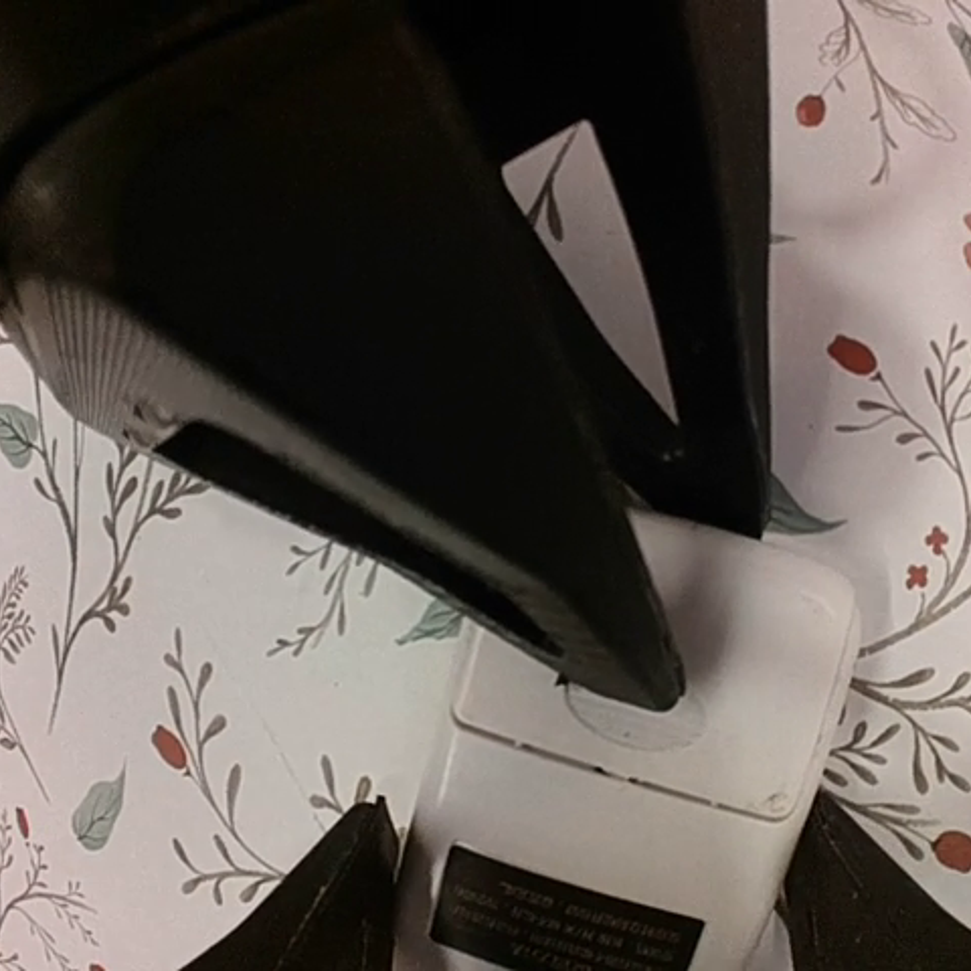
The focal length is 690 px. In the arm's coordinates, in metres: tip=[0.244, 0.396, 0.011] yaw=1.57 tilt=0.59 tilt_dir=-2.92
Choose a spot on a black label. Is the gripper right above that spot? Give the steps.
Black label: at (569, 917)
Going straight down, the gripper lands at: (590, 837)
Error right in the picture ≈ -0.002 m
Error up in the picture ≈ -0.008 m
Picture right, in the arm's axes = (cos(yaw), sin(yaw)) = (cos(1.57), sin(1.57)) = (0.001, 1.000)
Picture up, in the arm's axes = (-sin(yaw), cos(yaw)) = (-1.000, 0.001)
Move = error right · picture right + error up · picture up = -0.002 · (0.001, 1.000) + (-0.008) · (-1.000, 0.001) = (0.008, -0.002) m
New position = tip + move = (0.244, 0.396) + (0.008, -0.002) = (0.252, 0.394) m
Length of the move = √(0.008² + (-0.002)²) = 0.008 m
Lined up (within 0.02 m)? 0.008 < 0.02, so yes
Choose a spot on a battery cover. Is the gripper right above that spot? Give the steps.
Battery cover: at (741, 648)
Going straight down, the gripper lands at: (590, 837)
Error right in the picture ≈ 0.021 m
Error up in the picture ≈ 0.030 m
Picture right, in the arm's axes = (cos(yaw), sin(yaw)) = (cos(1.57), sin(1.57)) = (0.001, 1.000)
Picture up, in the arm's axes = (-sin(yaw), cos(yaw)) = (-1.000, 0.001)
Move = error right · picture right + error up · picture up = 0.021 · (0.001, 1.000) + 0.030 · (-1.000, 0.001) = (-0.030, 0.021) m
New position = tip + move = (0.244, 0.396) + (-0.030, 0.021) = (0.214, 0.417) m
Length of the move = √((-0.030)² + 0.021²) = 0.037 m
Lined up (within 0.02 m)? 0.037 ≥ 0.02, so no
